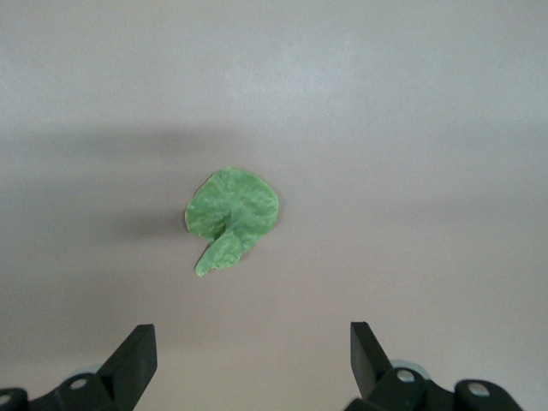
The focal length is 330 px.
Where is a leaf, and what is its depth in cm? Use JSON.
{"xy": [233, 210], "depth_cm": 41.5}
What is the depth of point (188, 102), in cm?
37.9
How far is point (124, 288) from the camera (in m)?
0.433
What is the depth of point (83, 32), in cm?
34.9
